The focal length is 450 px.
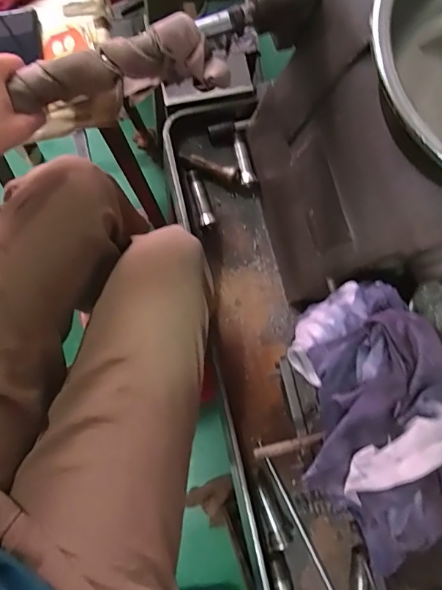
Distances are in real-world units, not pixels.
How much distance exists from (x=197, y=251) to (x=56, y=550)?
267 mm

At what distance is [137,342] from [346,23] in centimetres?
29.2

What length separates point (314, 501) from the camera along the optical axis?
0.51 metres

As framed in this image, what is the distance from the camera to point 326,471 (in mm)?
315

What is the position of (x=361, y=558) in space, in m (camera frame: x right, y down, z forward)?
(0.142, 0.270, 0.505)

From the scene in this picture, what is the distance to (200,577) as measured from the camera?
1127 millimetres

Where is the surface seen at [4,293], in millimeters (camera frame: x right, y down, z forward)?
(-180, -2, 360)

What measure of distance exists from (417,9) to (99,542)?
419 mm

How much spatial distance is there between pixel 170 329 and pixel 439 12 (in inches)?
11.37

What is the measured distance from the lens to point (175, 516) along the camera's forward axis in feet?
1.28

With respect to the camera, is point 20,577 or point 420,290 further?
point 420,290

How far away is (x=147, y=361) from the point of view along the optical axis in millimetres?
378

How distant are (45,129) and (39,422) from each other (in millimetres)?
379

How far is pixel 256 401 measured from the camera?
526mm

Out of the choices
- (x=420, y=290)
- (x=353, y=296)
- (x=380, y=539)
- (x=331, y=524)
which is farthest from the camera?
(x=331, y=524)

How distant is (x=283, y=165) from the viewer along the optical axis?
48.2 cm

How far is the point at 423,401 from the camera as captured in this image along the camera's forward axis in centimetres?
29.4

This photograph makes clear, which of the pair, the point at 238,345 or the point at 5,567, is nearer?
the point at 5,567

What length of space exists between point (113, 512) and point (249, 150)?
0.43m

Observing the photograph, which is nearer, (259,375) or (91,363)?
(91,363)

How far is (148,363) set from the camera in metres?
0.38

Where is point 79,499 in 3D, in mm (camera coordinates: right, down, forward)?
(-111, 158, 356)

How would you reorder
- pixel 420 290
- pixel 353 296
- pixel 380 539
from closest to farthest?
1. pixel 380 539
2. pixel 353 296
3. pixel 420 290
